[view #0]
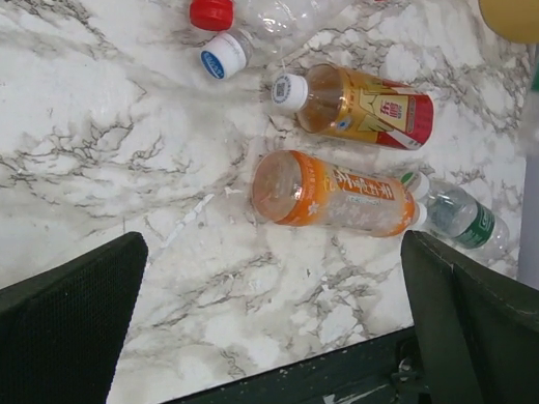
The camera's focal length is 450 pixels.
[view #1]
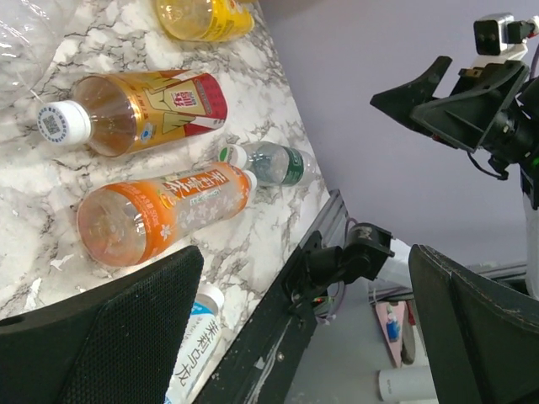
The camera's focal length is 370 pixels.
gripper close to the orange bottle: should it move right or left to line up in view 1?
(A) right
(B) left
B
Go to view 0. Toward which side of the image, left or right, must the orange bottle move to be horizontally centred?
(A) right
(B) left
B
